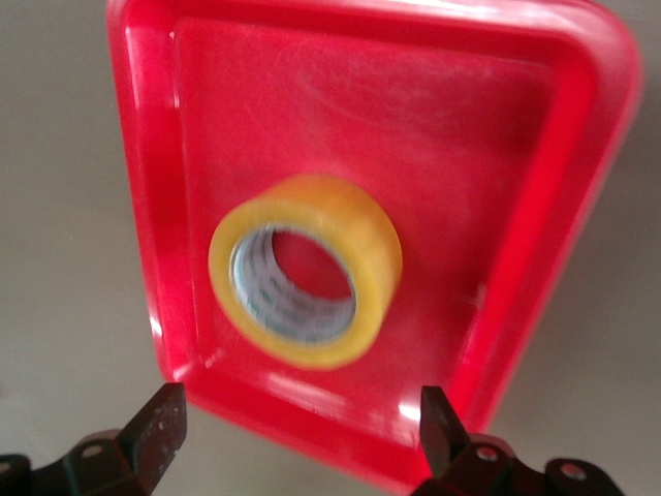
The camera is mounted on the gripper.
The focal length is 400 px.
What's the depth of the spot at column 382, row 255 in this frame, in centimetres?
About 22.3 centimetres from the camera.
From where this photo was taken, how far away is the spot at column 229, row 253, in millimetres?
About 240 millimetres.
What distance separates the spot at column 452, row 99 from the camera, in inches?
Maybe 8.0 inches.
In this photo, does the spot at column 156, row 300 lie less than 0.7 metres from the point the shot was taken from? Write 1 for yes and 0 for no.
1
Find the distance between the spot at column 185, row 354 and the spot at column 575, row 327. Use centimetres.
About 30.7 centimetres apart.
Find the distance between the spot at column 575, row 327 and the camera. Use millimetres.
The spot at column 575, row 327 sits about 233 millimetres away.
